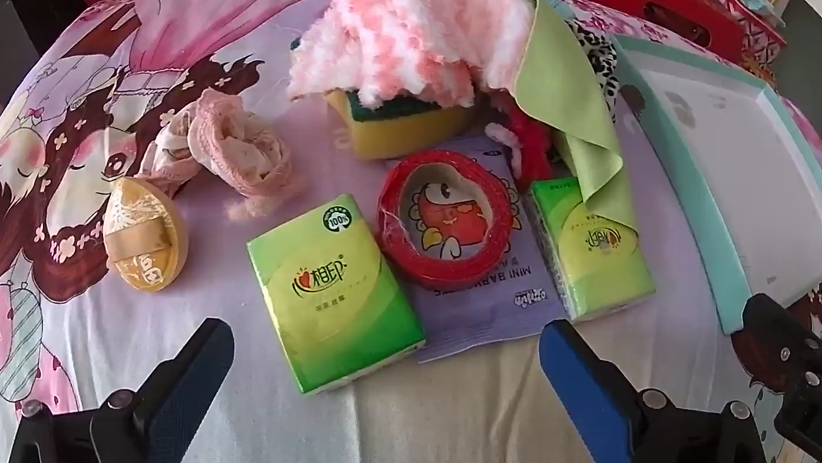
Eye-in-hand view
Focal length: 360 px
Can you measure the yellow sponge at pixel <403, 125> to the purple wipes packet at pixel <515, 301> in centimeters?

8.7

Quick check: width of the red tape roll in centimeters?

5.2

Which object has the greater depth, the purple wipes packet or the yellow sponge?

yellow sponge

Calculate the distance from the pink-and-white fluffy cloth at pixel <423, 16> to the red tape roll at pixel <433, 272>. Measure in centimeters.

9.9

